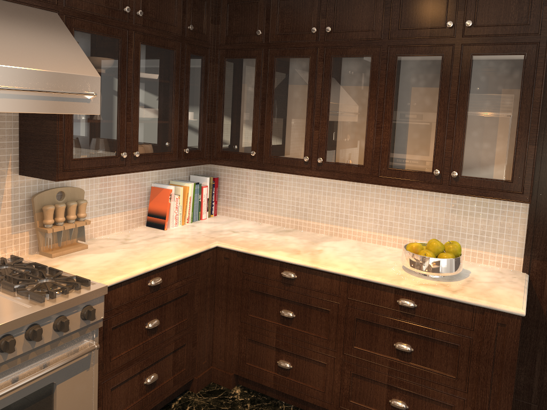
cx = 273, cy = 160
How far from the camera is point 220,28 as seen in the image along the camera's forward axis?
125 inches

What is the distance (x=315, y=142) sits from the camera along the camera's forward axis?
2893mm

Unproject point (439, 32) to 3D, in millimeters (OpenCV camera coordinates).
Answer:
(881, -679, 2496)

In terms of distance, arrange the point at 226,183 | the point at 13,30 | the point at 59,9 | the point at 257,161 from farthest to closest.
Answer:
the point at 226,183, the point at 257,161, the point at 59,9, the point at 13,30

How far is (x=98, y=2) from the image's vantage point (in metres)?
2.38

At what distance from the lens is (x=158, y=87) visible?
2.80 metres

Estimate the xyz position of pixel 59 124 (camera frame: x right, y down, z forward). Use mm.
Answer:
(-1018, -170, 2243)

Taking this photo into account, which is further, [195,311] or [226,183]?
[226,183]

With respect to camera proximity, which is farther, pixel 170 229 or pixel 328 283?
pixel 170 229

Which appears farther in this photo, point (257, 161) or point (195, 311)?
point (257, 161)

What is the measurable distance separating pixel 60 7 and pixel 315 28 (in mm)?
1409

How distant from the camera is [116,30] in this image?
2484 mm

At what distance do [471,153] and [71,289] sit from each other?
204cm

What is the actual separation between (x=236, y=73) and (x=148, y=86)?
2.14 feet

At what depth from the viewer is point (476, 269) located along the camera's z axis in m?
2.63

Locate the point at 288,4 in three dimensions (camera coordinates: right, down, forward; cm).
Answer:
(9, -97, 294)

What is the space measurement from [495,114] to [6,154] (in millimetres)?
2462

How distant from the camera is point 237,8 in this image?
312cm

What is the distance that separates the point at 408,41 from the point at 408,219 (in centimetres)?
108

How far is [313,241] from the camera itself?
9.97ft

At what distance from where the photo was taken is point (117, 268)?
234 centimetres

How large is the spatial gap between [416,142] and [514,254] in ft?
2.80

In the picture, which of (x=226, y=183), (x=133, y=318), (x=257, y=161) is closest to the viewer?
(x=133, y=318)
